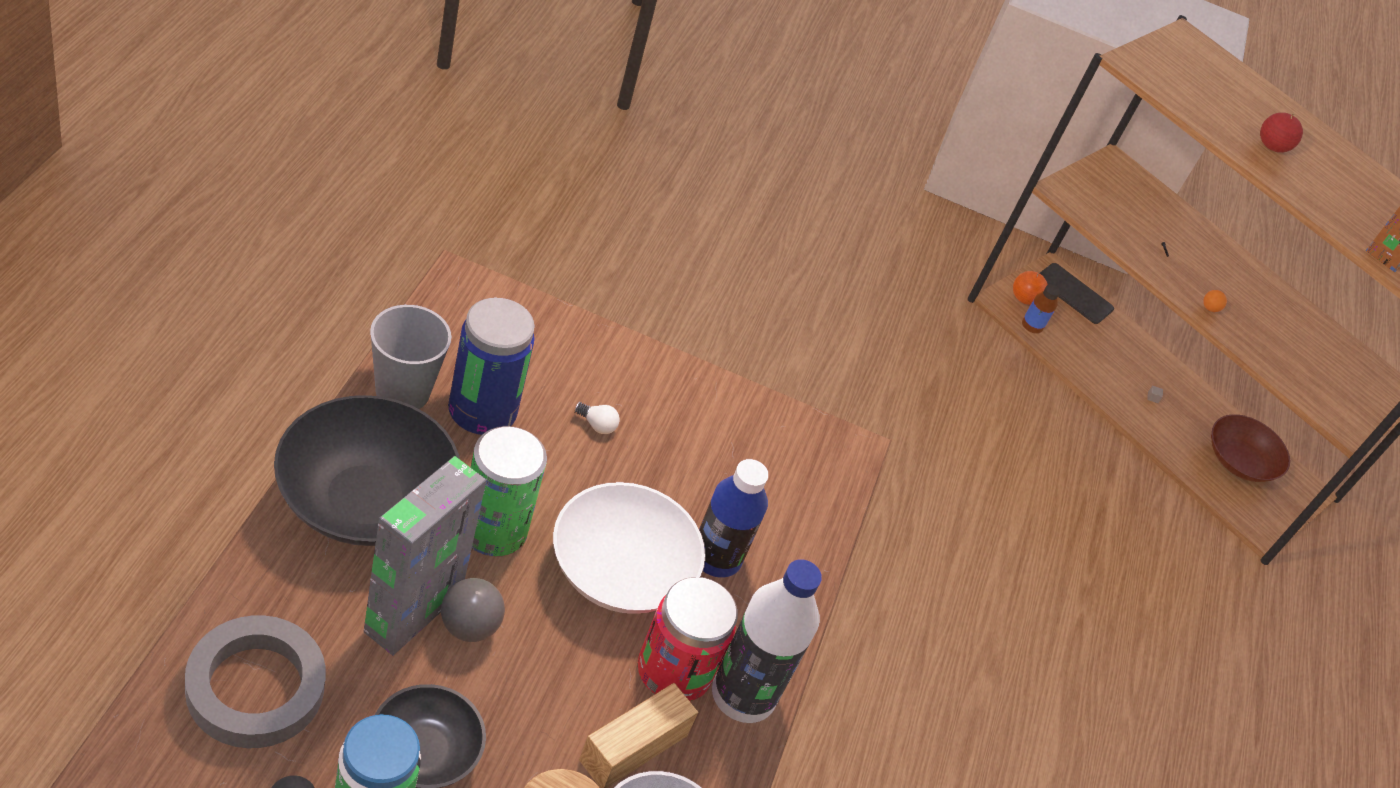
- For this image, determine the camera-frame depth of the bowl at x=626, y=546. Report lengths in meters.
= 1.50
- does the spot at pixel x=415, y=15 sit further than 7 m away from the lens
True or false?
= false
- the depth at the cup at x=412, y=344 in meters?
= 1.55
